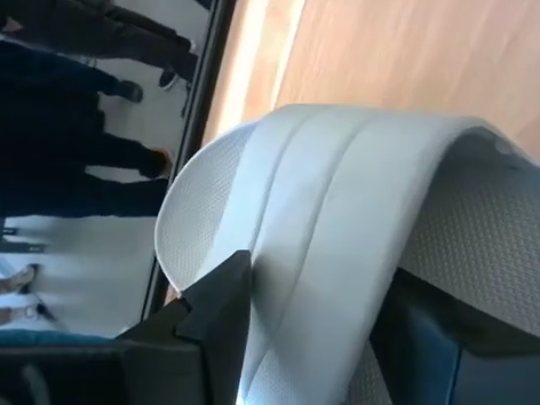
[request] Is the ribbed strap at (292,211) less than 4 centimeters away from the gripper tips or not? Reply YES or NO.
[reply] YES
